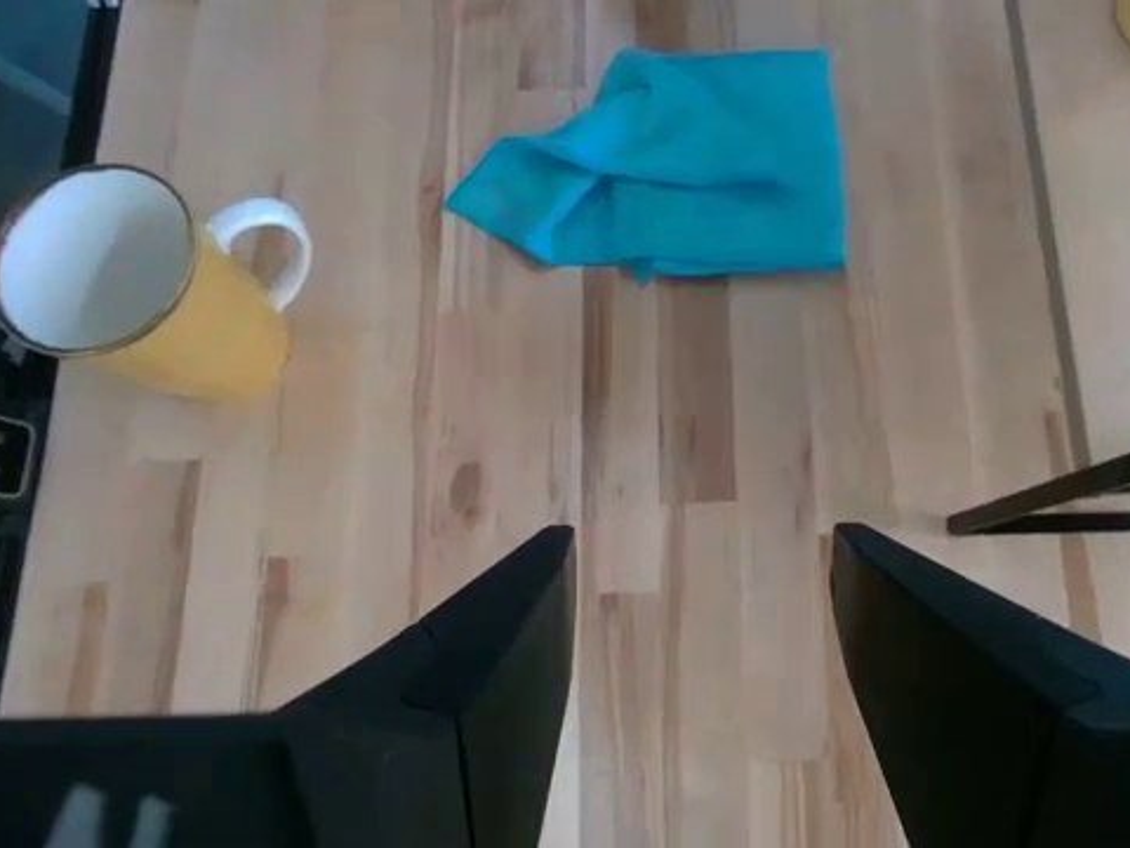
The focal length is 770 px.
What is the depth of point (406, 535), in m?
0.429
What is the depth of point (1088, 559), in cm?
42.0
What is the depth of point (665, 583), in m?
0.421
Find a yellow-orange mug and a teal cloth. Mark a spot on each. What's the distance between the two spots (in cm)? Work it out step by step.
Yellow-orange mug: at (121, 290), depth ≈ 37.5 cm
Teal cloth: at (681, 184), depth ≈ 45.6 cm
Offset in the image plane ≈ 29.2 cm
Depth offset = 45.6 - 37.5 = 8.1 cm
Total distance = sqrt(offset in the image plane^2 + depth offset^2) = sqrt(29.2^2 + 8.1^2) = 30.3 cm
